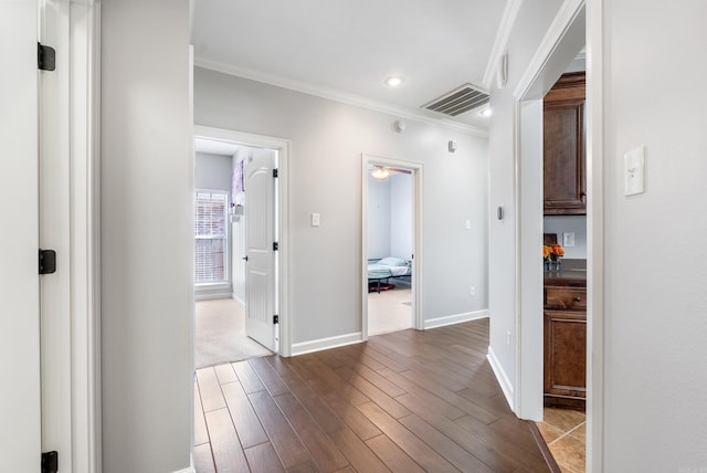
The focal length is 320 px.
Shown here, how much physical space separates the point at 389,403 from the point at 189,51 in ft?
7.80

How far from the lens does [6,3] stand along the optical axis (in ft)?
3.47

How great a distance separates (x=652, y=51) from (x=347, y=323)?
308 centimetres

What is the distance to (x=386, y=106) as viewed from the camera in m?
3.66

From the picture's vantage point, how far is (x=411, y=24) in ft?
7.59

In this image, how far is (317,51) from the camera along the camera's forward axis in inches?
104

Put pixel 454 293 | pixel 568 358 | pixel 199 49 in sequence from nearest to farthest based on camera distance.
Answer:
pixel 568 358 < pixel 199 49 < pixel 454 293

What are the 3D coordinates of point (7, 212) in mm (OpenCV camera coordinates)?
(-1157, -79, 1073)

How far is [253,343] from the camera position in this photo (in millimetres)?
3506

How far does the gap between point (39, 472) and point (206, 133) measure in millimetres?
2305

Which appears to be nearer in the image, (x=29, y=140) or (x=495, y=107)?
(x=29, y=140)

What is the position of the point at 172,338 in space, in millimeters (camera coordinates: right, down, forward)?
(-834, 472, 1484)

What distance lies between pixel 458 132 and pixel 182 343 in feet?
13.3

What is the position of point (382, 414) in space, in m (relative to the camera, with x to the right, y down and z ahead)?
(0.19, 1.15, 2.08)

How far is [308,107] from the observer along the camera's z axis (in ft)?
10.5

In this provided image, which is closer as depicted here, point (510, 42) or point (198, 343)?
point (510, 42)

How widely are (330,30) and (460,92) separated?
62.6 inches

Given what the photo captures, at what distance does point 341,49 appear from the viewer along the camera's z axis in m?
2.60

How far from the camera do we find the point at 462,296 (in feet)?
14.2

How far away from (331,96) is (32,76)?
8.28 feet

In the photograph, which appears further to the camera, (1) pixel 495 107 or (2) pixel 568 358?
(1) pixel 495 107

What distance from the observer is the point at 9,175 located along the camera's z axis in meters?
1.08

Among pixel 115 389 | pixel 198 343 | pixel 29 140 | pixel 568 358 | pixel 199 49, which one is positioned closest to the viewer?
pixel 29 140
